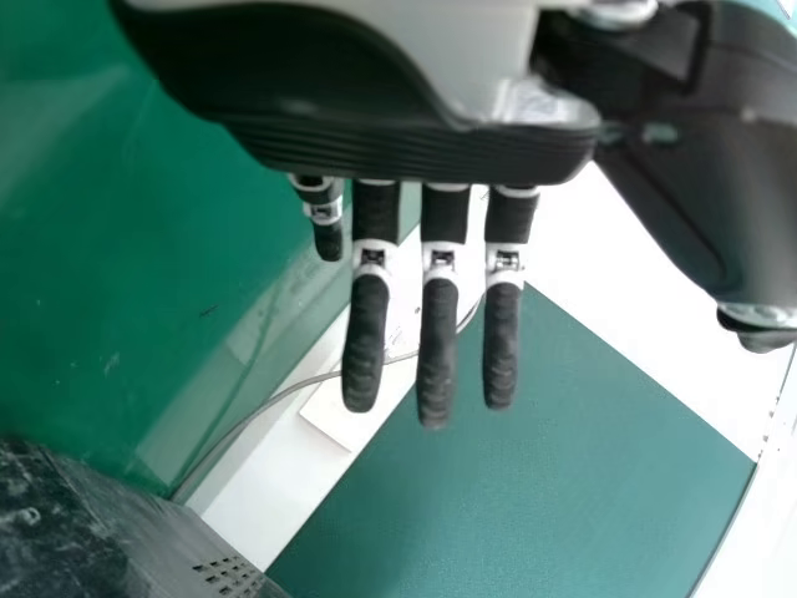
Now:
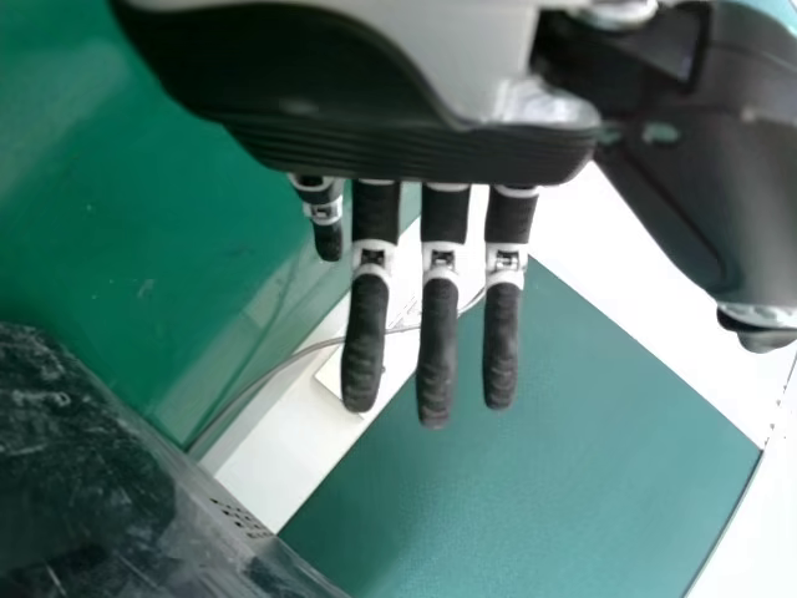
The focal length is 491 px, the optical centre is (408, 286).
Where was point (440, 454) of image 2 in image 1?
[430, 482]
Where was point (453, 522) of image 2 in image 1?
[446, 549]
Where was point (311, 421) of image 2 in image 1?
[299, 455]
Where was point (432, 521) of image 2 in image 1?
[425, 549]
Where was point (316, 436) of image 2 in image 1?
[305, 470]
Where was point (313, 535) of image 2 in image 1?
[306, 566]
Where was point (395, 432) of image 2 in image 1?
[384, 462]
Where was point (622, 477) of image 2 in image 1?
[615, 498]
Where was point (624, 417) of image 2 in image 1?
[618, 437]
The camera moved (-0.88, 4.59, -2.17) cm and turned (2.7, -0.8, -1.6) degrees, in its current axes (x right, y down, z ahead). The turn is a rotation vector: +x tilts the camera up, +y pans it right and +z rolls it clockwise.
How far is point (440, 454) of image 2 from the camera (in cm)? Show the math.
Same point in image 1: (430, 482)
Lens distortion: too large to triangulate
Depth by eye ≈ 45.3 cm
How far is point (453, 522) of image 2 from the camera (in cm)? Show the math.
Same point in image 1: (446, 549)
Lens distortion: too large to triangulate
Depth by eye ≈ 43.1 cm
